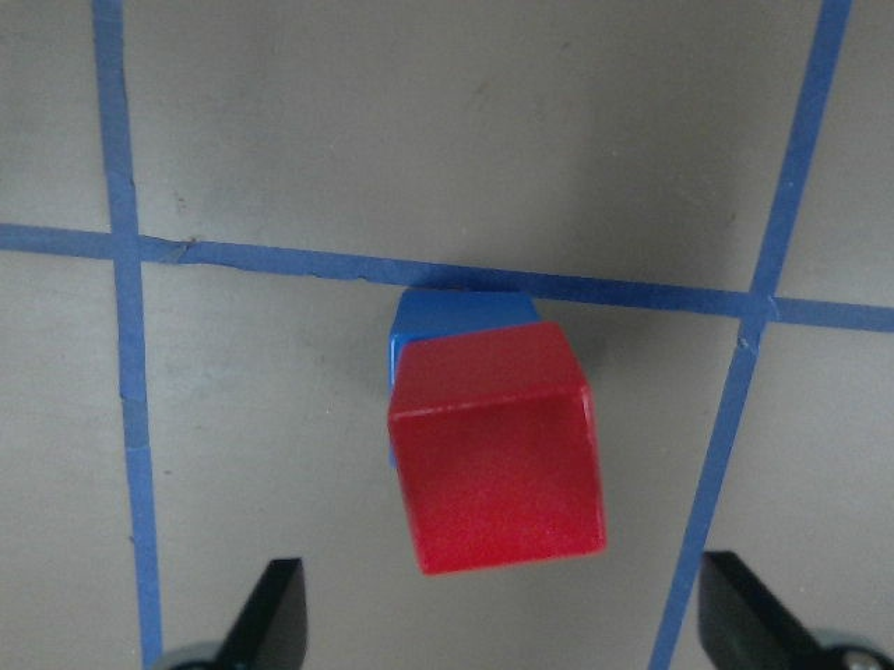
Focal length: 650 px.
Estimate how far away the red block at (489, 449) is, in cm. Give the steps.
Actual size ≈ 4.7 cm
Endpoints: (399, 463), (593, 433)
Size in pixels = sqrt((593 - 399)^2 + (463 - 433)^2) = 196 px
Depth = focal length * actual size / size in pixels = 650 * 4.7 / 196 = 15.6 cm
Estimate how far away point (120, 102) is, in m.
0.219
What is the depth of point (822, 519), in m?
0.279
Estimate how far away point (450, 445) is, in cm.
15.4
